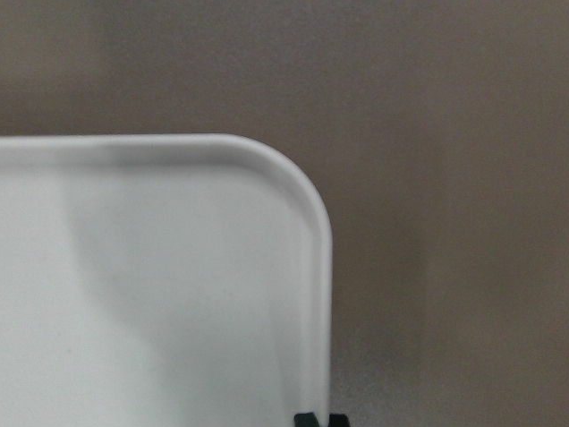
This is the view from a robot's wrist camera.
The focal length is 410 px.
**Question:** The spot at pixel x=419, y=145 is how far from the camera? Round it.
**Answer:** 6 inches

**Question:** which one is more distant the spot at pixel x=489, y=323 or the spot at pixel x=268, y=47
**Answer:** The spot at pixel x=489, y=323

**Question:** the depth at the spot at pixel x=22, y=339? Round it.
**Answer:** 6 inches

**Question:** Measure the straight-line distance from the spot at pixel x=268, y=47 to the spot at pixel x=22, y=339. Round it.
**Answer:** 5 inches

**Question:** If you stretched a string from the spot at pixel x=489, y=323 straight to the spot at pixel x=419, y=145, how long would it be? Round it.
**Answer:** 3 inches

